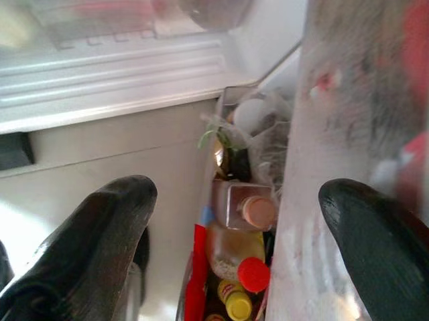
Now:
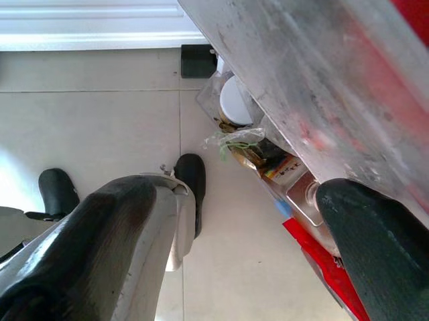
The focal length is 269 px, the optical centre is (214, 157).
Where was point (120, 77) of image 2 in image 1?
[163, 131]
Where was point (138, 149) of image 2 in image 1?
[193, 198]
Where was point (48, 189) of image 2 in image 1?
hidden
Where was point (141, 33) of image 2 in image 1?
[187, 89]
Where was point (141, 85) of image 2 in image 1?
[184, 136]
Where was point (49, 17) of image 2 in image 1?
[98, 89]
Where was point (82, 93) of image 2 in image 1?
[128, 155]
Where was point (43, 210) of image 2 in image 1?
hidden
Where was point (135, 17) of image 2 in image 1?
[182, 76]
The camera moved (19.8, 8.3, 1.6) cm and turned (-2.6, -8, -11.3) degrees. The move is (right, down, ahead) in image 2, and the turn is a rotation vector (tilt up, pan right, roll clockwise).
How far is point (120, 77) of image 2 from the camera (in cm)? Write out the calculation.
Same point in image 1: (163, 131)
Lens distortion: small
With the camera's turn undone = (163, 131) rotated by (2.6, 8, 11.3) degrees = (208, 113)
Parallax in x = 208 − 120 = 88 px
Pixels from centre = 208 − 214 = -6 px
Depth = (focal length × move right − pixels from centre × move ahead) / parallax = (269 × 19.8 − (-6) × 1.6) / 88 = (5326.2 − (-9.6)) / 88 = 5335.8 / 88 = 60.6 cm
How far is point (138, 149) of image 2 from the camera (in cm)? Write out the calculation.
Same point in image 1: (193, 198)
Lens distortion: small
With the camera's turn undone = (193, 198) rotated by (2.6, 8, 11.3) degrees = (224, 184)
Parallax in x = 224 − 138 = 86 px
Pixels from centre = 224 − 214 = 10 px
Depth = (focal length × move right − pixels from centre × move ahead) / parallax = (269 × 19.8 − 10 × 1.6) / 86 = (5326.2 − 16) / 86 = 5310.2 / 86 = 61.7 cm
